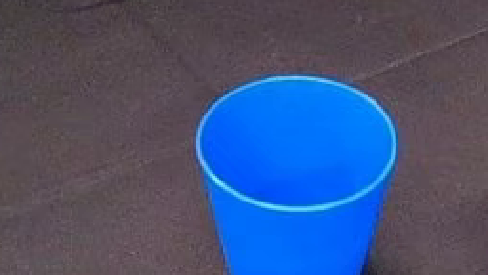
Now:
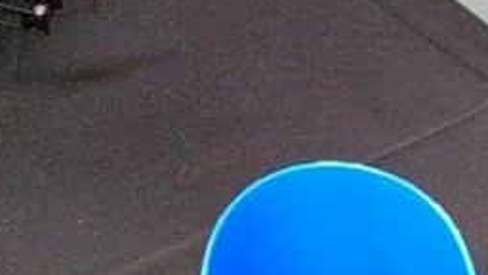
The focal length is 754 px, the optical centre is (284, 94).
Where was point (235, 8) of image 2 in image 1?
out of view
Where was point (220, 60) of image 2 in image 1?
out of view
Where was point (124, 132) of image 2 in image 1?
out of view
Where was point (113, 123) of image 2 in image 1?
out of view
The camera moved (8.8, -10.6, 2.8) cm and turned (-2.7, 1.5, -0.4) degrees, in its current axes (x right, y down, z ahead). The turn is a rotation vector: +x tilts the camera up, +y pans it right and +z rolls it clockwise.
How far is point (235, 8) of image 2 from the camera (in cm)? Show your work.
Match in image 1: out of view, so can't triangulate
Depth by eye ≈ 53.4 cm
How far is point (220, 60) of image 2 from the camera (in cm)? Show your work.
Match in image 1: out of view, so can't triangulate
Depth by eye ≈ 49.0 cm
